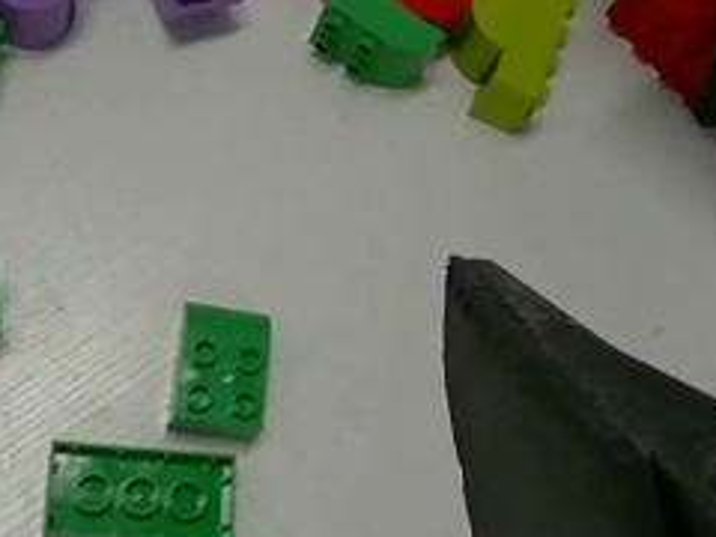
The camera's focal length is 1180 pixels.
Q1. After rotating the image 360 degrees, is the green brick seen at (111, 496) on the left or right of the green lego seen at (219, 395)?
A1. left

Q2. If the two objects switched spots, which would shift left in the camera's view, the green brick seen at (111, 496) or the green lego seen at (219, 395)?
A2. the green lego

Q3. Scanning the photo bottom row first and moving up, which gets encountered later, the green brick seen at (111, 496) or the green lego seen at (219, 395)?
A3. the green lego

